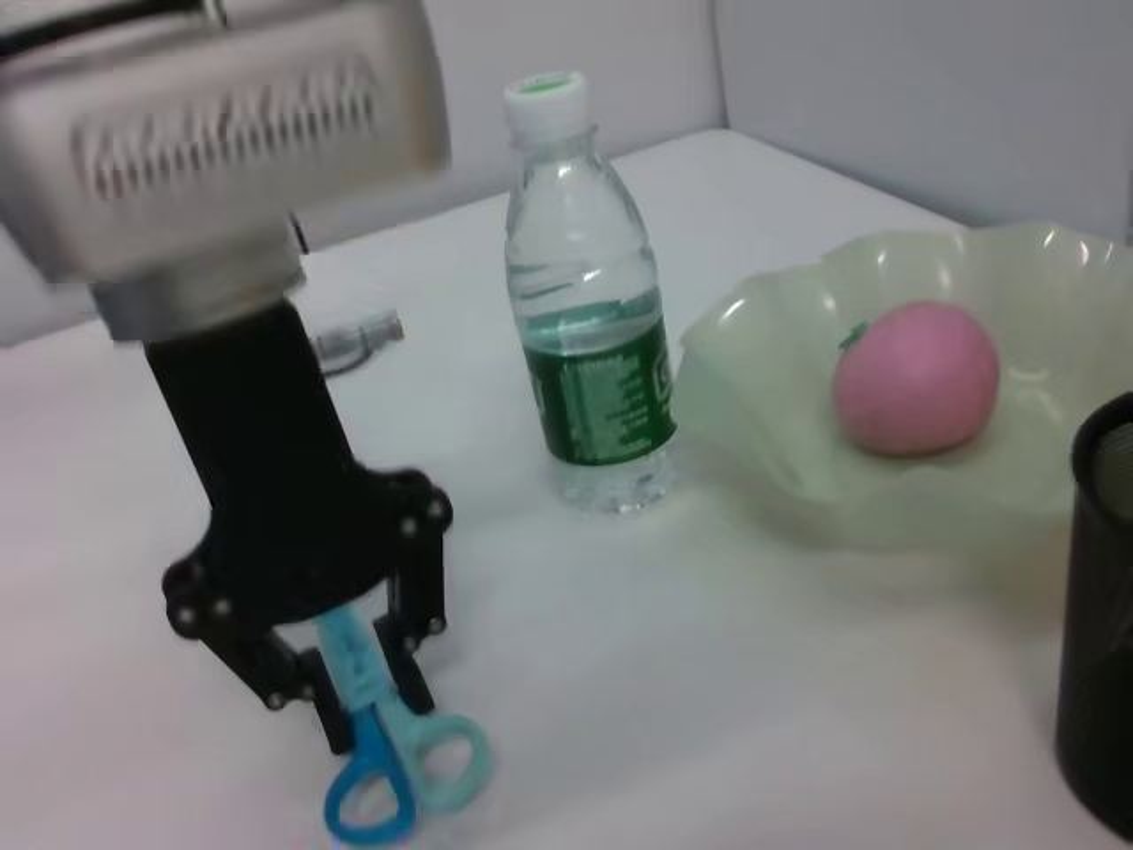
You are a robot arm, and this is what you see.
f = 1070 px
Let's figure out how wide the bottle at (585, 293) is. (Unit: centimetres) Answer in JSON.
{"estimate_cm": 5.7}

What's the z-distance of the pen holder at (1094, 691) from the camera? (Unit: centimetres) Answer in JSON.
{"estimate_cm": 28.2}

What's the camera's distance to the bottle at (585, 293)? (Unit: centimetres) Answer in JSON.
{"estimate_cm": 40.7}

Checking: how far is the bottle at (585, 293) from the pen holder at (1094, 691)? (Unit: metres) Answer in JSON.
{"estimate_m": 0.218}

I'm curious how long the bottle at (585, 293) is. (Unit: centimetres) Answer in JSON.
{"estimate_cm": 17.8}

